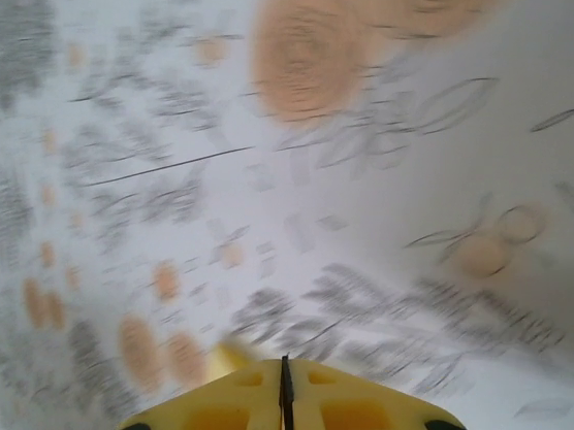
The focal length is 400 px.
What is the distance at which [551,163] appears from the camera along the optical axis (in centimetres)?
8.7

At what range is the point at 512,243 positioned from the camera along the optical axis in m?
0.093

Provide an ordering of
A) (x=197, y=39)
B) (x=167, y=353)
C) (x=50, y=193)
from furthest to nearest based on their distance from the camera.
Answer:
(x=50, y=193) → (x=167, y=353) → (x=197, y=39)

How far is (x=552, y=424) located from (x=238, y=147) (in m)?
0.119

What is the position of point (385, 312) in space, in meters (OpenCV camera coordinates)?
(0.028, 0.028, 0.116)

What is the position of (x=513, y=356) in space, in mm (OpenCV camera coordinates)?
(54, 34, 96)

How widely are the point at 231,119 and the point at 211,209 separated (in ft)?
0.119

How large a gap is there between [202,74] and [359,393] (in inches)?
4.93

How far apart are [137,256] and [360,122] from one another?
0.133 m

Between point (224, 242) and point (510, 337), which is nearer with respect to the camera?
point (510, 337)

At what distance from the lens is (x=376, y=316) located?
11.8 cm

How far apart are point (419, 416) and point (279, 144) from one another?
9.2cm

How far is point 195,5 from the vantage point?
150mm

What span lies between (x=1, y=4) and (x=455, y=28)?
0.995 feet

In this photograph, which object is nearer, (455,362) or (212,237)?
(455,362)

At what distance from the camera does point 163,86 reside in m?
0.168

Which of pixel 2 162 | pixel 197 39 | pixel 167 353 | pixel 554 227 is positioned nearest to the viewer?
pixel 554 227

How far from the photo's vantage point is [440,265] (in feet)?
0.343

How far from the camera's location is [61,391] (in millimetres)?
288

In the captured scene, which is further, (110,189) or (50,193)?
(50,193)

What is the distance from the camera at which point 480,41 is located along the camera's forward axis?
9.3 cm

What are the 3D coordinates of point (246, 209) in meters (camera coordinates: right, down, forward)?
(-0.015, -0.002, 0.146)

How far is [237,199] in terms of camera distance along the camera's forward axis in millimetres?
148
